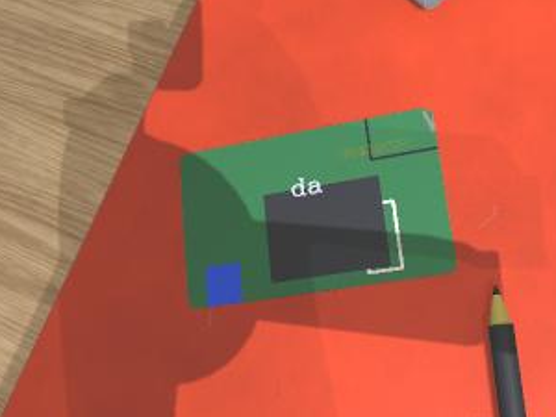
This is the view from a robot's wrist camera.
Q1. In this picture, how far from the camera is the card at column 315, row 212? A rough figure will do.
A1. 8 in

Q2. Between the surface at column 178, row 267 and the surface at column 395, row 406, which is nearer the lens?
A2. the surface at column 395, row 406

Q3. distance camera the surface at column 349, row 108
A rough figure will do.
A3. 9 in

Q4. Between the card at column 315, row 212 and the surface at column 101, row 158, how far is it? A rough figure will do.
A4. 38 in

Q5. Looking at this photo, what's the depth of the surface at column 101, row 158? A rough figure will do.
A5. 44 in

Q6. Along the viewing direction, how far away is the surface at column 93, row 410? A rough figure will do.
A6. 8 in

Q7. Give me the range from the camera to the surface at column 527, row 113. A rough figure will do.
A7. 8 in

